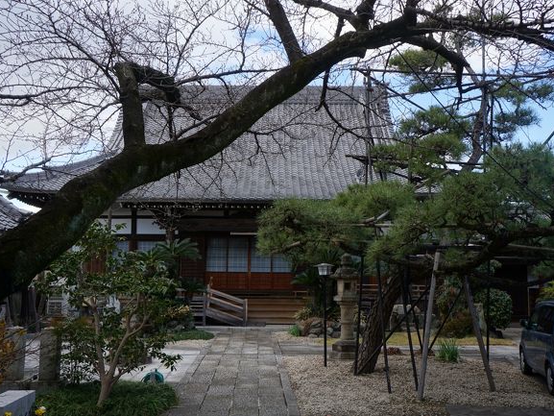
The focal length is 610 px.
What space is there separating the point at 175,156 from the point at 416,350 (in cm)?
1152

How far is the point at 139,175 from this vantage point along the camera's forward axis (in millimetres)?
3486

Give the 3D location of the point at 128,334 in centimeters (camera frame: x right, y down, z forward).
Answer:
(-189, 161, 766)

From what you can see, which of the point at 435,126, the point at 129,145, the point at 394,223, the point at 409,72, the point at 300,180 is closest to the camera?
the point at 129,145

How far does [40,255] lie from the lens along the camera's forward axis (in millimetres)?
2914

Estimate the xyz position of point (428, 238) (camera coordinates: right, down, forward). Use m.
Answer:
(1.97, 0.40, 7.89)

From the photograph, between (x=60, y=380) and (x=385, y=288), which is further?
(x=385, y=288)

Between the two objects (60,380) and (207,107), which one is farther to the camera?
(60,380)

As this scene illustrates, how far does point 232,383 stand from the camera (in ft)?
32.1

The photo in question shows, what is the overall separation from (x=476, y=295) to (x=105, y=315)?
41.9 feet

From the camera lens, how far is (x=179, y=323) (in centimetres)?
1755

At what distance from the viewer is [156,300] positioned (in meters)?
7.88

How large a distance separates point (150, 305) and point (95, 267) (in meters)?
11.9

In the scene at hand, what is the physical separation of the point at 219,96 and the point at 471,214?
316 centimetres

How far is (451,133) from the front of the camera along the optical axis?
374 inches

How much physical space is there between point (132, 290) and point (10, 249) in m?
4.93

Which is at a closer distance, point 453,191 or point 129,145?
point 129,145

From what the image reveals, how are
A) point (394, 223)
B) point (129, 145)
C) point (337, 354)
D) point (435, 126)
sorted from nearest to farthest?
point (129, 145) → point (394, 223) → point (435, 126) → point (337, 354)

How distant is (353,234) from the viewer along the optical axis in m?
8.62

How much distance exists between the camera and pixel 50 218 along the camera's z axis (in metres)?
3.00

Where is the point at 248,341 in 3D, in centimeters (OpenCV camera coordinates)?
(-74, 343, 1558)

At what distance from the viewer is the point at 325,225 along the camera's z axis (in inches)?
329

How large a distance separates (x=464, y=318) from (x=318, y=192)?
6185mm
